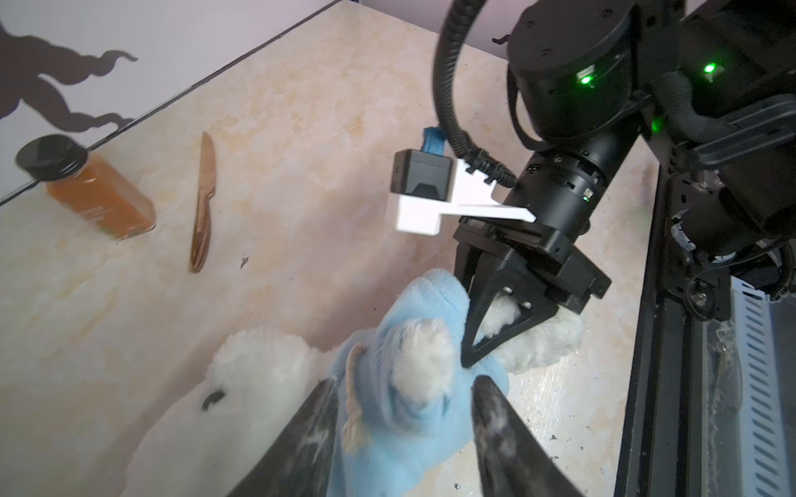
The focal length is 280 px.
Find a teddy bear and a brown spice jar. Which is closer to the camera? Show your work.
Teddy bear: pixel (404, 425), depth: about 12.6 cm
Brown spice jar: pixel (81, 180), depth: about 25.8 cm
Compare the depths: 12.6 < 25.8
Closer to the camera: teddy bear
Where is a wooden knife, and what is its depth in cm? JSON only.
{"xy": [200, 244], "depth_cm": 32.1}
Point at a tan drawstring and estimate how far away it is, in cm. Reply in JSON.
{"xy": [355, 430], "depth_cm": 13.6}
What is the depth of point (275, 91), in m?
0.470
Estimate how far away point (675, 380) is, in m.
0.282
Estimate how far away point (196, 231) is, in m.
0.329
